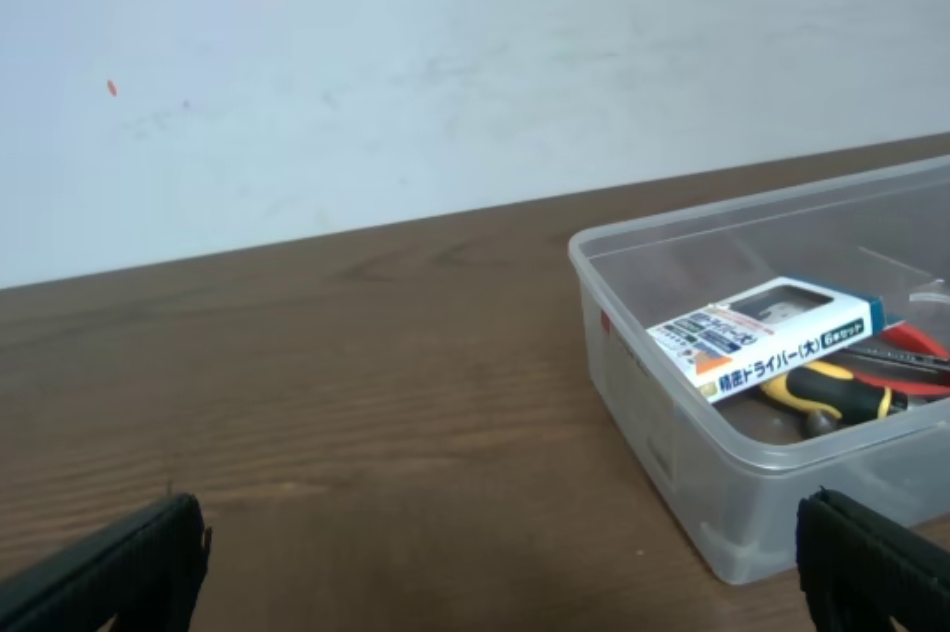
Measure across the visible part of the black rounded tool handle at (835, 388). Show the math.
Real size ≈ 2.5 cm
Opposite edges: (828, 412), (842, 369)
Apparent size = √((842 − 828)² + (412 − 369)²) = 45 px
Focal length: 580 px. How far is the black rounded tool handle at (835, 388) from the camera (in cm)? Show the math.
Depth = focal length × real size / apparent size = 580 × 2.5 / 45 = 32.2 cm
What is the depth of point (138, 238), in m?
0.554
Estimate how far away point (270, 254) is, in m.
0.572
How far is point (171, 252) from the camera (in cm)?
56.7
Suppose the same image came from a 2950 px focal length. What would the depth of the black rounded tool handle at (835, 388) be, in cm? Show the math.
Depth = focal length × real size / apparent size = 2950 × 2.5 / 45 = 163.9 cm
